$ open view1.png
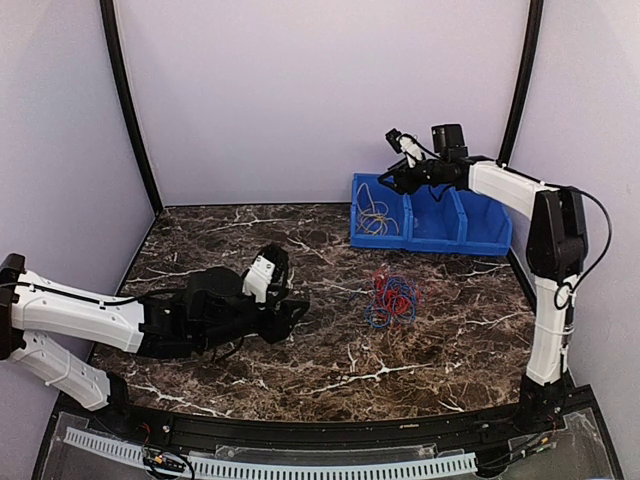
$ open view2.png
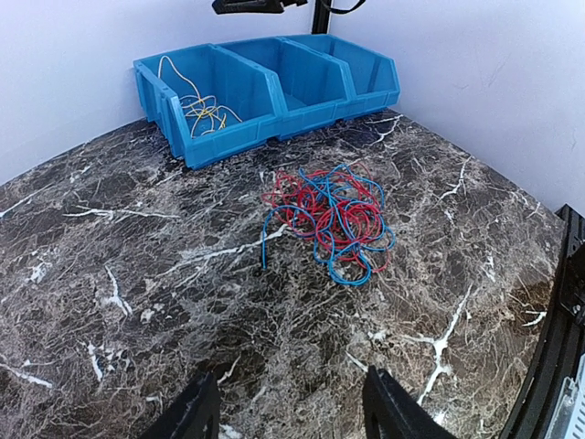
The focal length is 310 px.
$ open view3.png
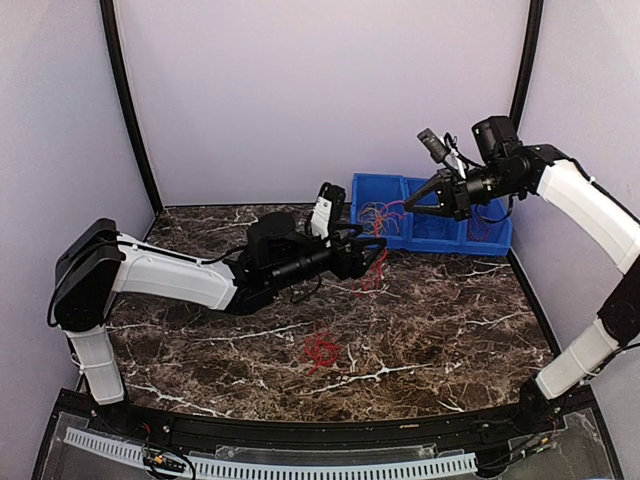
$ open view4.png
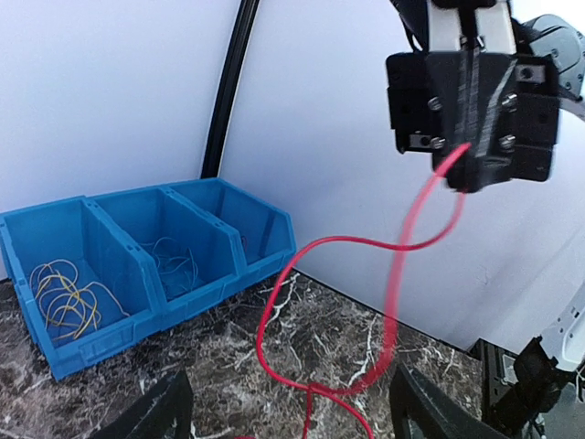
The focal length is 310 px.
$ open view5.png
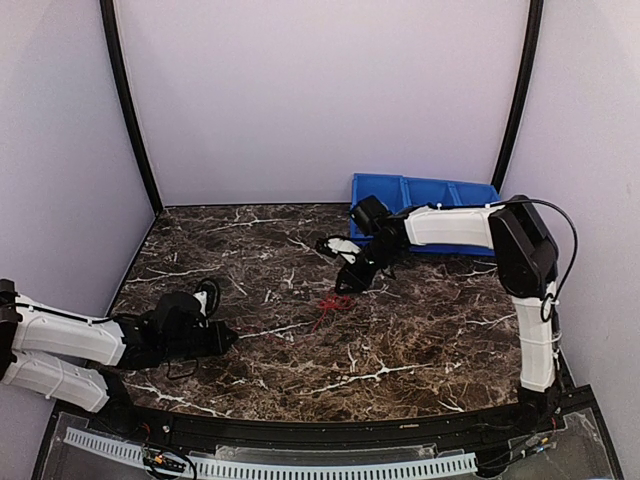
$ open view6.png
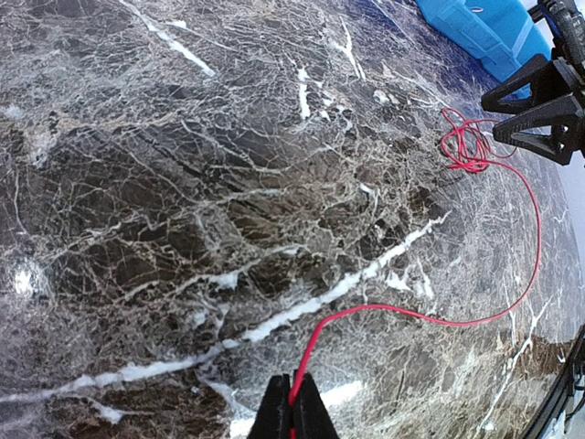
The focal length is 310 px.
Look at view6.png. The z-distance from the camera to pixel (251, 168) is 0.141 m.
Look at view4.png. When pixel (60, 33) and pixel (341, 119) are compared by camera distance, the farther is pixel (341, 119).
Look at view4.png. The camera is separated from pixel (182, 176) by 0.688 m.
